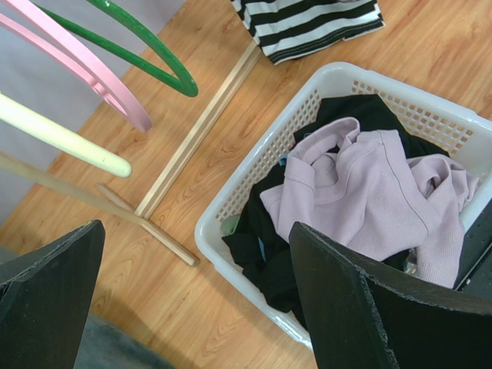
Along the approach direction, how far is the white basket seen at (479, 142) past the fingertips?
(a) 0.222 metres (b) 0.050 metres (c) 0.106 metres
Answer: (a)
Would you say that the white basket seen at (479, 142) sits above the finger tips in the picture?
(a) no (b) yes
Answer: (b)
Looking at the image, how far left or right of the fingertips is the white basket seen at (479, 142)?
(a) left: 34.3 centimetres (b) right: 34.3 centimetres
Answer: (b)
